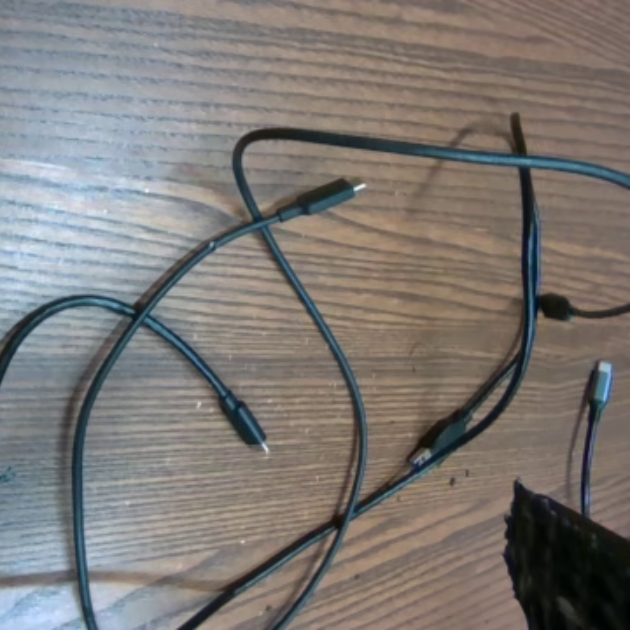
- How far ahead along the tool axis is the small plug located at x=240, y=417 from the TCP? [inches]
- 6 inches
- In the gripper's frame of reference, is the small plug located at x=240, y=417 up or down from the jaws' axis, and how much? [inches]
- 3 inches down
